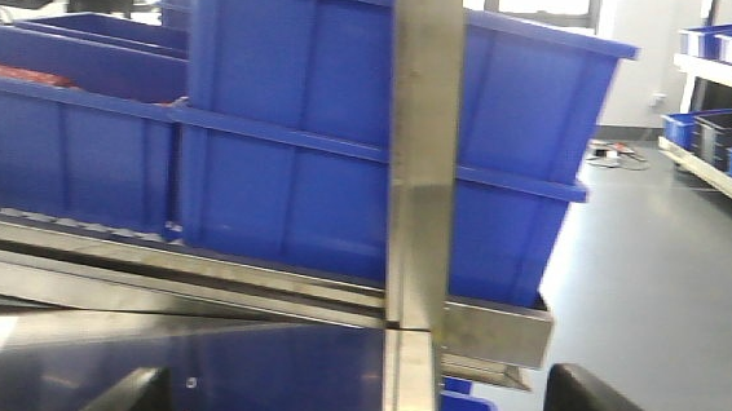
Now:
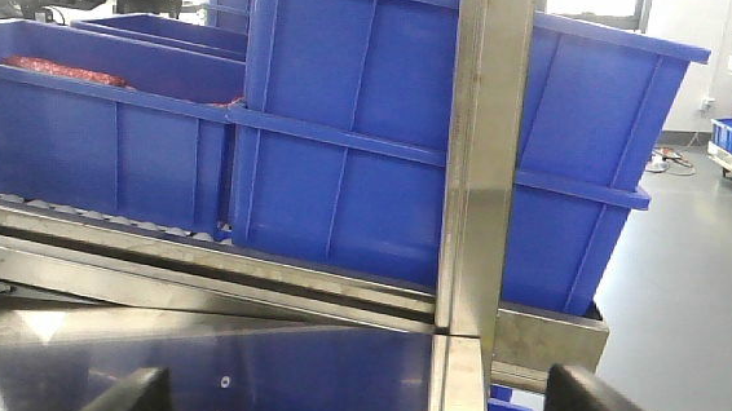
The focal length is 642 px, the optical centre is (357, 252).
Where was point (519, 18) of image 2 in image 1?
[452, 17]
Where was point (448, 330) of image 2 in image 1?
[398, 324]
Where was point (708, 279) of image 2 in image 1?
[659, 269]
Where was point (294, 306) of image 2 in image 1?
[245, 305]
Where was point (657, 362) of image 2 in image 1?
[612, 351]
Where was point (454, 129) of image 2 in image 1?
[397, 126]
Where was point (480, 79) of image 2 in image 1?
[417, 76]
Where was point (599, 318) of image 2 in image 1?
[544, 309]
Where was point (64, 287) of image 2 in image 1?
[9, 291]
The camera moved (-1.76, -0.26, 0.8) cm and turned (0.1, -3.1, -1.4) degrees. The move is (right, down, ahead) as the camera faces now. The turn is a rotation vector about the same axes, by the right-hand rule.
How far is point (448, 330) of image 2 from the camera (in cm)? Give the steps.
In image 1: (398, 324)
Lens distortion: small
With the camera's turn undone = (398, 324) rotated by (-0.1, 3.1, 1.4) degrees = (431, 327)
Disparity in x = 431 - 448 = -17 px
Pixels from centre = 431 - 357 = 74 px
Depth = (focal length · move right - pixels from centre · move ahead) / disparity = (642 · (-1.76) - 74 · 0.8) / (-17) = (-1129.92 - 59.2) / (-17) = -1189.12 / (-17) = 69.9 cm
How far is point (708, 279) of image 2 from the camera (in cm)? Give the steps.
In image 1: (659, 269)
Lens distortion: small
With the camera's turn undone = (659, 269) rotated by (-0.1, 3.1, 1.4) degrees = (702, 279)
Disparity in x = 702 - 708 = -6 px, too small to triangulate
Depth ≈ 284.6 cm
